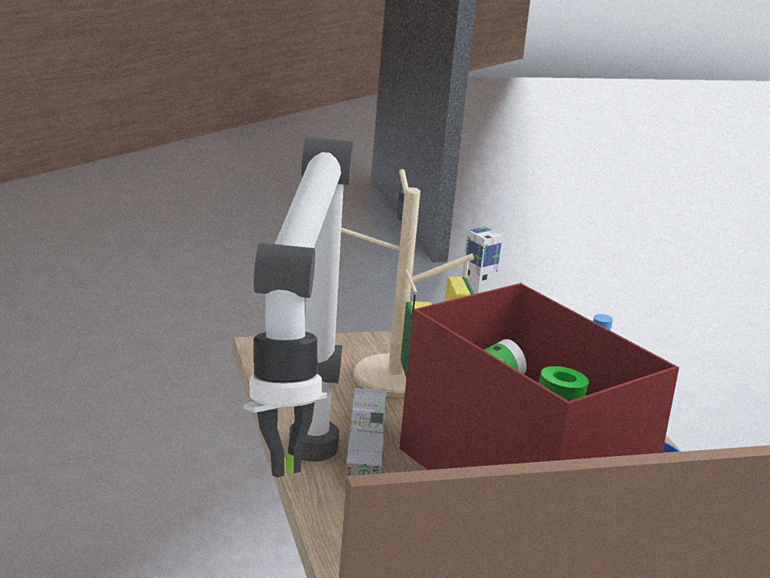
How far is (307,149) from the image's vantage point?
4.892 feet

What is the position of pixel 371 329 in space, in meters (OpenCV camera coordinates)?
(-0.038, 0.117, 3.637)

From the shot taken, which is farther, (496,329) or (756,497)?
(496,329)

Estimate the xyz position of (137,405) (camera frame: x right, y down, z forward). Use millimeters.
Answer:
(-616, 290, 3124)

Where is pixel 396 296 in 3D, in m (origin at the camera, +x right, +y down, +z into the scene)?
(0.018, 0.012, 1.920)

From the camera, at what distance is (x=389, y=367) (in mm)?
1970

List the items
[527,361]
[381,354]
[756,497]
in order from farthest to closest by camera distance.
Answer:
[381,354] > [527,361] > [756,497]

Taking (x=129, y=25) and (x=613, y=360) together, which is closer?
(x=613, y=360)

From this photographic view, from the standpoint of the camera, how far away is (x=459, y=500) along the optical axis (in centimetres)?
130.5

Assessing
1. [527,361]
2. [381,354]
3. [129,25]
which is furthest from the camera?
[129,25]

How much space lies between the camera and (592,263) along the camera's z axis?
4258 millimetres

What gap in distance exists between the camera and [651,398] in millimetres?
1593

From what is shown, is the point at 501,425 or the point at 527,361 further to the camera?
the point at 527,361

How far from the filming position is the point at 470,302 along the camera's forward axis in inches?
69.37

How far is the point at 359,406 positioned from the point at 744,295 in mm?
2596

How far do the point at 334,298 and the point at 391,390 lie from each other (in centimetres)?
33.2

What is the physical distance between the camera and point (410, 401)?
174.7 cm

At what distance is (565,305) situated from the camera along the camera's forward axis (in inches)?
154.00

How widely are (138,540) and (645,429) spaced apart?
1.354 metres

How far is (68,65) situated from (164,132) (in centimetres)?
57.7

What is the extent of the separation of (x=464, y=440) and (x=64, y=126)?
3.342m

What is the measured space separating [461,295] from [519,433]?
13.74 inches

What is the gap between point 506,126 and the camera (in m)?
5.730
